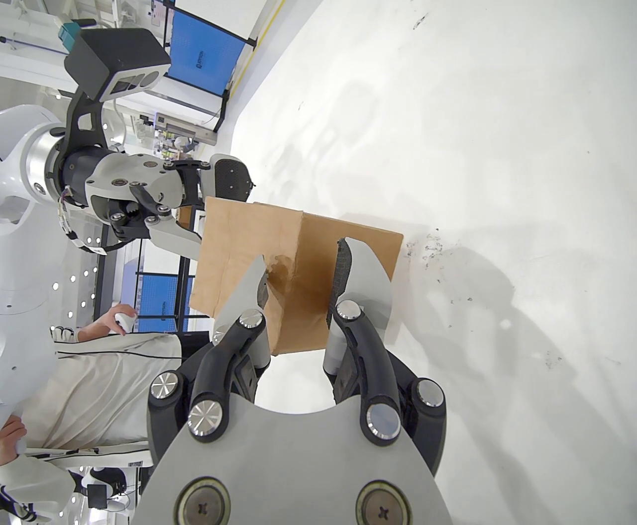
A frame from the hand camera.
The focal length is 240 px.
(1) Depth to pixel (510, 480), please. Tell me briefly.
Solution: Looks like 95 mm.
(2) Of the two, pixel (381, 177) and the cardboard at pixel (234, 248), which is closest to the camera? Answer in a sentence.
Solution: The closer one is the cardboard at pixel (234, 248).
(3) is the camera less than 62 mm away from pixel (236, 213)
Reply YES or NO.
Solution: NO.
(4) Please tell me whether pixel (495, 301) or pixel (129, 230) is farther from the camera. Answer in a sentence.
Solution: That would be pixel (129, 230).
